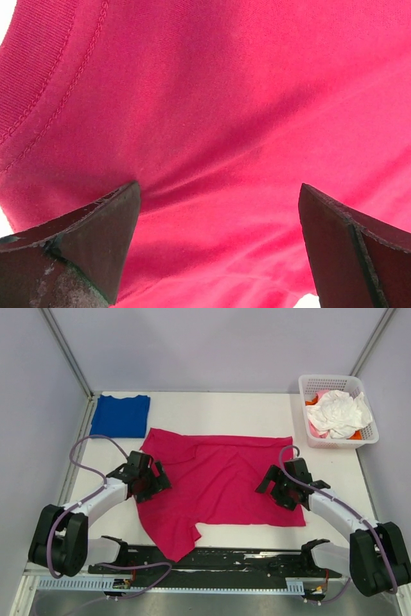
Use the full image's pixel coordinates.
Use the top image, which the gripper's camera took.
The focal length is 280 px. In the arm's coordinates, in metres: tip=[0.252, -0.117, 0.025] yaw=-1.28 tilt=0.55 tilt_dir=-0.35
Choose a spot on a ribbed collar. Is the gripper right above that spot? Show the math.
Ribbed collar: pixel (13, 97)
Spot straight below the gripper: (209, 177)
Gap right in the image ≈ -0.084 m
Gap up in the image ≈ 0.053 m
Image right, in the arm's axes = (cos(yaw), sin(yaw)) = (cos(-1.28), sin(-1.28)) = (0.287, -0.958)
Image up, in the arm's axes = (-sin(yaw), cos(yaw)) = (0.958, 0.287)
Move = gap right × image right + gap up × image up = -0.084 × (0.287, -0.958) + 0.053 × (0.958, 0.287) = (0.027, 0.096) m
Target = tip + move = (0.252, -0.117) + (0.027, 0.096) = (0.279, -0.021) m
Distance to move = √(0.027² + 0.096²) = 0.100 m
Lined up (within 0.02 m)? 0.100 ≥ 0.02, so no
